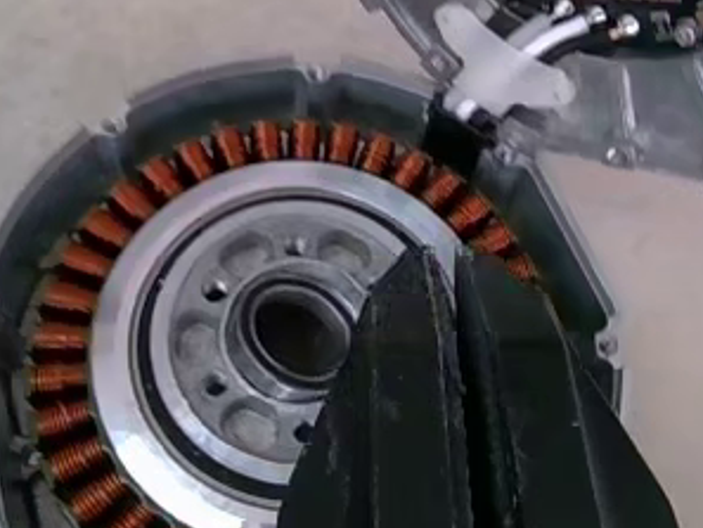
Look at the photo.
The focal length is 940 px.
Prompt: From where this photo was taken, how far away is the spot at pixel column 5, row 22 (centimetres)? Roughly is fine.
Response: 18

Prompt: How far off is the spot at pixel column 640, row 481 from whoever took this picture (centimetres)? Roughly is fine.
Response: 7

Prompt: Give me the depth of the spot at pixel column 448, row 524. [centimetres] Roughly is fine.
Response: 7

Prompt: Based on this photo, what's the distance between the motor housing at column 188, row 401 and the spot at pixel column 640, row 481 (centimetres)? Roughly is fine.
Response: 7

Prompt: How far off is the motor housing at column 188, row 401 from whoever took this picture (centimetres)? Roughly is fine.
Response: 12

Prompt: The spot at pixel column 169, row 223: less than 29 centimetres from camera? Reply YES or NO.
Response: YES.

